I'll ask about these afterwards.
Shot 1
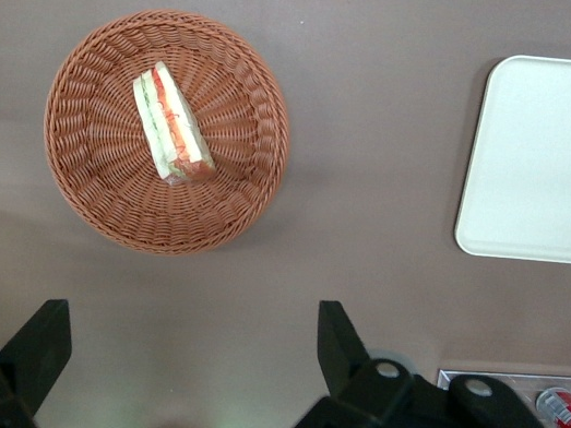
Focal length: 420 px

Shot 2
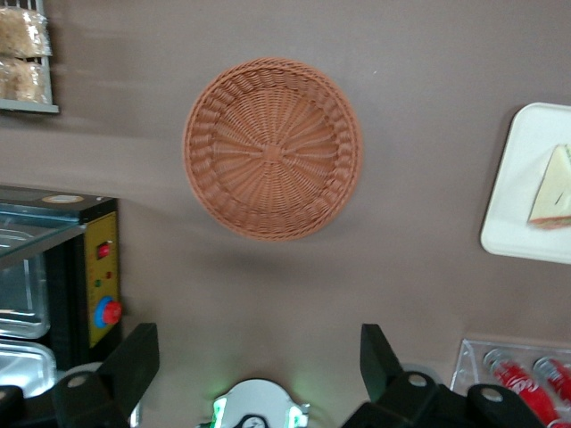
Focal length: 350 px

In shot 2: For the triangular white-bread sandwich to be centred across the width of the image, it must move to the left.
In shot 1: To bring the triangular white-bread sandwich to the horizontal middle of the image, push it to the right.
